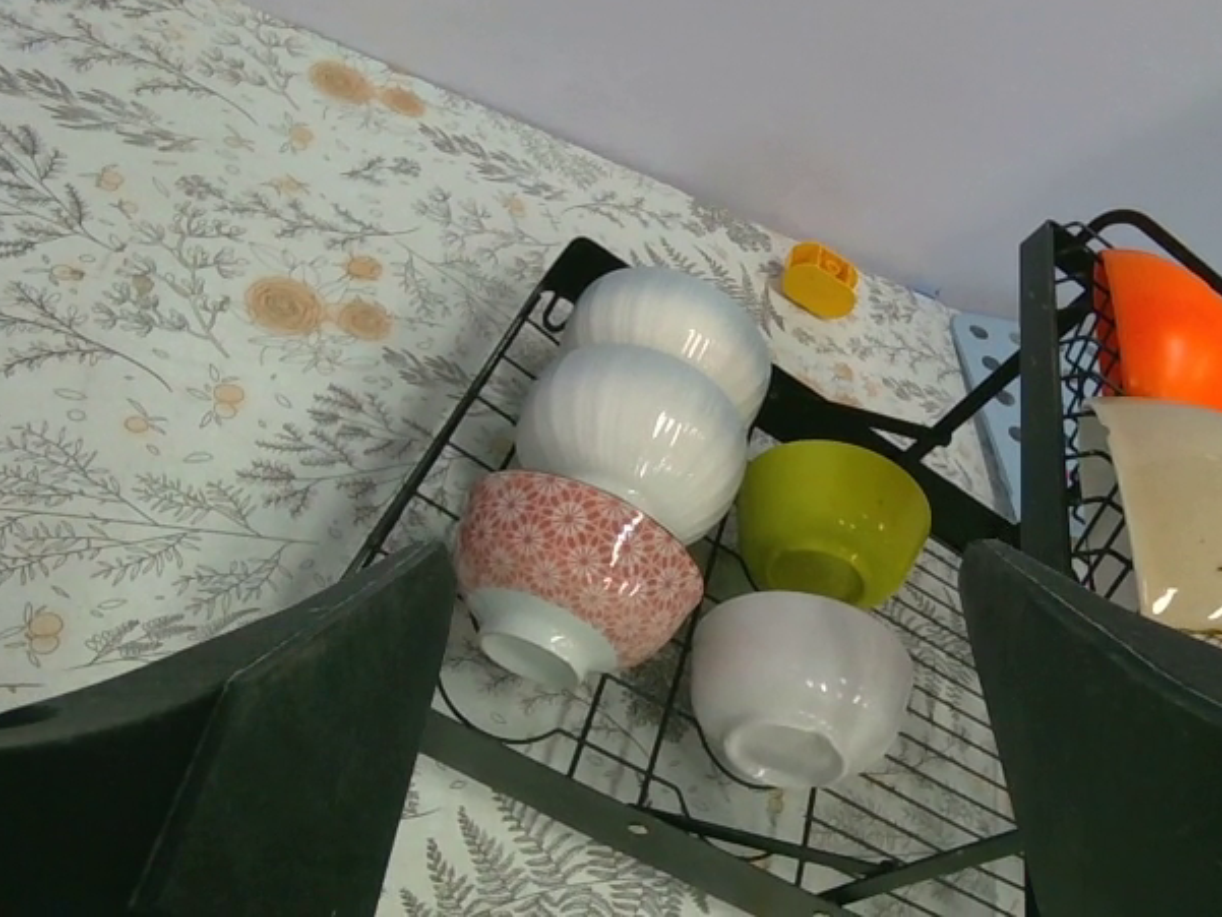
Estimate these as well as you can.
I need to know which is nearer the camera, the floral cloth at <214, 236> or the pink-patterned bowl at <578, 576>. The pink-patterned bowl
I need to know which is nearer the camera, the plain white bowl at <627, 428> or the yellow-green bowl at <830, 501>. The plain white bowl
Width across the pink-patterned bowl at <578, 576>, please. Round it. 10 cm
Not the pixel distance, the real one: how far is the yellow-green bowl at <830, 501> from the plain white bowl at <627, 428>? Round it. 13 cm
